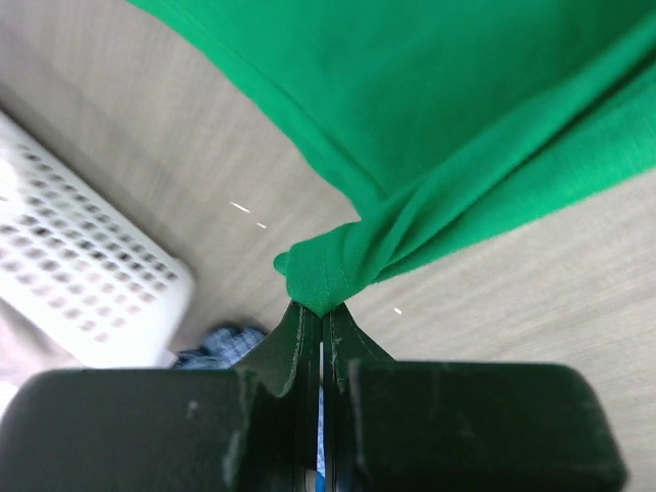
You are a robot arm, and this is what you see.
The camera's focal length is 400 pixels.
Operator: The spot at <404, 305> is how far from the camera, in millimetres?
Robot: 249
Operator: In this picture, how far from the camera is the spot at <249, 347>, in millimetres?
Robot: 309
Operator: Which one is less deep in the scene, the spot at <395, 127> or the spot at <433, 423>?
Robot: spot at <433, 423>
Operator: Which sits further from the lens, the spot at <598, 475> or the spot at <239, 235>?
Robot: spot at <239, 235>
